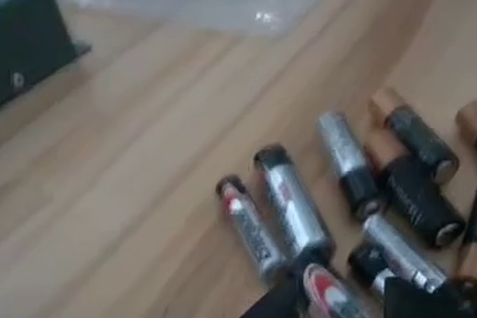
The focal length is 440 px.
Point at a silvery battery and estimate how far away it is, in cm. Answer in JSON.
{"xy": [309, 239], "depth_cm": 13.2}
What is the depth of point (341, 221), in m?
0.148
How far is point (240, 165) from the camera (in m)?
0.171
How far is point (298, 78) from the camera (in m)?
0.213
